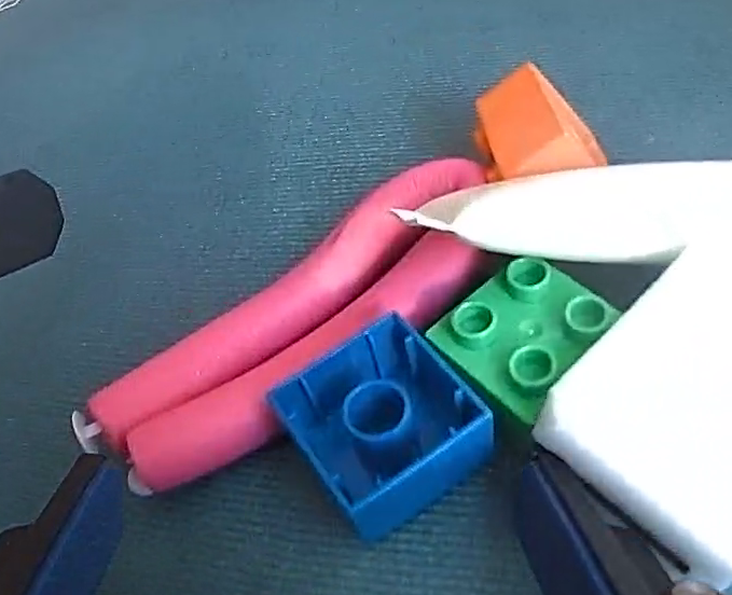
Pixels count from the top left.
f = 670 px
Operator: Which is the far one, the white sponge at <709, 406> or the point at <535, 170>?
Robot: The point at <535, 170>
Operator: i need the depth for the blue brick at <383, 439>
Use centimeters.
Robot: 11.7 cm
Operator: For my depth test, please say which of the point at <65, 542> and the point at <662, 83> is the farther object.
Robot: The point at <662, 83>
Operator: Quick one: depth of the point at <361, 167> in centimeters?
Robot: 19.9 cm
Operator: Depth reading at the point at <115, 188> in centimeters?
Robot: 22.3 cm
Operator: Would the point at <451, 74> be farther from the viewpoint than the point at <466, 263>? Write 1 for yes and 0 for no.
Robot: 1
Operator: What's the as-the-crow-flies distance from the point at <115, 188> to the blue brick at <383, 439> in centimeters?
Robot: 15.4 cm
